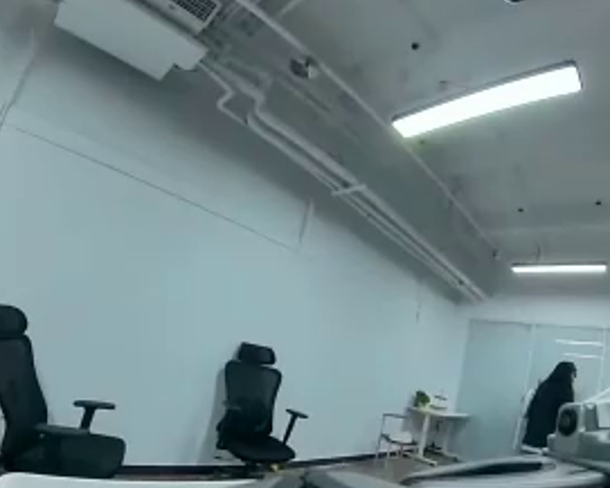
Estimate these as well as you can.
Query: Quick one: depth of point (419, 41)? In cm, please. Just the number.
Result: 255.1
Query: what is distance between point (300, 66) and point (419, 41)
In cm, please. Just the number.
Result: 118.8
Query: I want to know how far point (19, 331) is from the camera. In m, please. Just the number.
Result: 1.454
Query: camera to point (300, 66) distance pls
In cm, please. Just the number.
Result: 205.6
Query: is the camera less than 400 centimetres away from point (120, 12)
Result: Yes
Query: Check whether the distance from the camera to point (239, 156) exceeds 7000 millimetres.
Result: No
